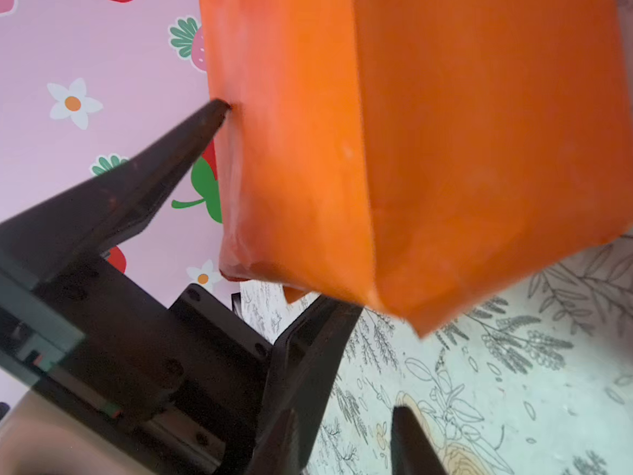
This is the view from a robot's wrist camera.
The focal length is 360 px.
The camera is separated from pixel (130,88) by 55.3cm.
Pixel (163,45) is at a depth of 55.2cm.
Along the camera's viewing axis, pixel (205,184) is 63.0cm out.
